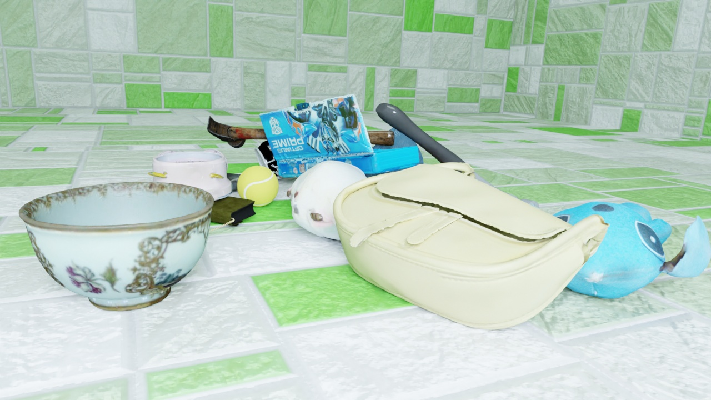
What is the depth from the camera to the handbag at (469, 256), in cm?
49.7
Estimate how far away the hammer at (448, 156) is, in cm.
77.7
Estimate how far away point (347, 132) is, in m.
0.725
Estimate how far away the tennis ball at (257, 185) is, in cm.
81.3
